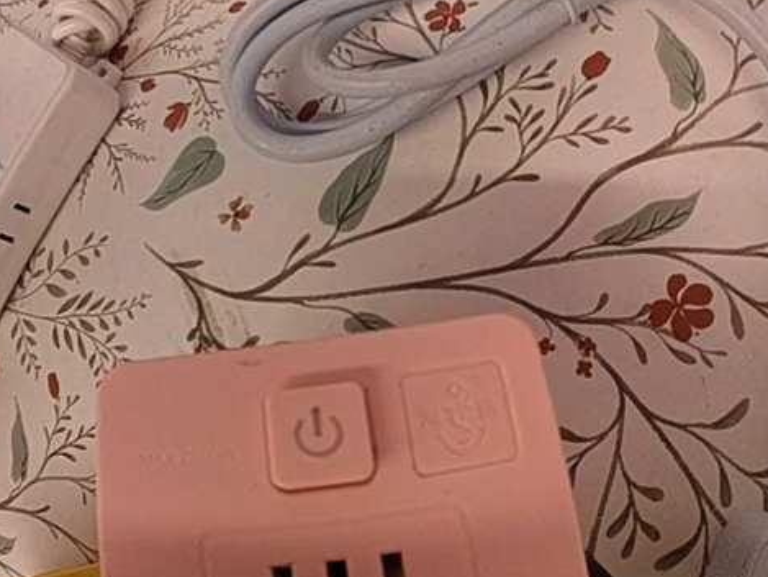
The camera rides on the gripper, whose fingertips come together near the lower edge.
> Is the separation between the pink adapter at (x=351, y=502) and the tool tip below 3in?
Yep
